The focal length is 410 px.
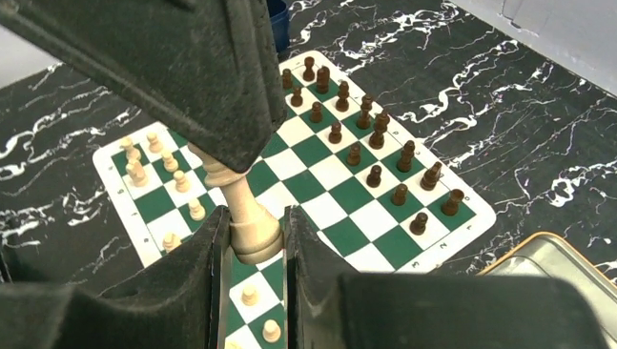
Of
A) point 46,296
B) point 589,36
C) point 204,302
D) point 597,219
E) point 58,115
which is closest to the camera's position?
point 46,296

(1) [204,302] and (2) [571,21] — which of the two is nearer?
(1) [204,302]

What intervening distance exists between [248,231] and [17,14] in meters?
0.08

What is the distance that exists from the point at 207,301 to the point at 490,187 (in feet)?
1.45

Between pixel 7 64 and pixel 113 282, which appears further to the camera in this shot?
pixel 7 64

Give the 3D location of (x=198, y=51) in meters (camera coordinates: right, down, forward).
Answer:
(-0.023, -0.026, 0.084)

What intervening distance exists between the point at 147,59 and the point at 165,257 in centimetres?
4.4

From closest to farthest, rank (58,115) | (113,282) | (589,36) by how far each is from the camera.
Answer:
(113,282) < (58,115) < (589,36)

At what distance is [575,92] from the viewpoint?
0.55 metres

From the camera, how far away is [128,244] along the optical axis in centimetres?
41.7

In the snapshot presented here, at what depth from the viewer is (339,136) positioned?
0.49m

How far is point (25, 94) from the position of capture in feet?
1.77

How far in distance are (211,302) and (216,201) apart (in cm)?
36.9

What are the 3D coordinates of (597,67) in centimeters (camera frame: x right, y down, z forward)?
(38.3, -14.3, 56.9)

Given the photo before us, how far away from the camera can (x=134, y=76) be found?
8.3 centimetres

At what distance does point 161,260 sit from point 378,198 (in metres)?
0.38

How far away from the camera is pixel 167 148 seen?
1.600ft

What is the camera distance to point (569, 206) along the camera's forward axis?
0.46 metres

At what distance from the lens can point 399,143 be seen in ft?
1.63

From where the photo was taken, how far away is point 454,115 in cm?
52.6

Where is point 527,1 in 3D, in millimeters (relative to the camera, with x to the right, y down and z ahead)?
(309, -245, 598)

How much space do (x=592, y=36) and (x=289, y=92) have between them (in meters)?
0.40
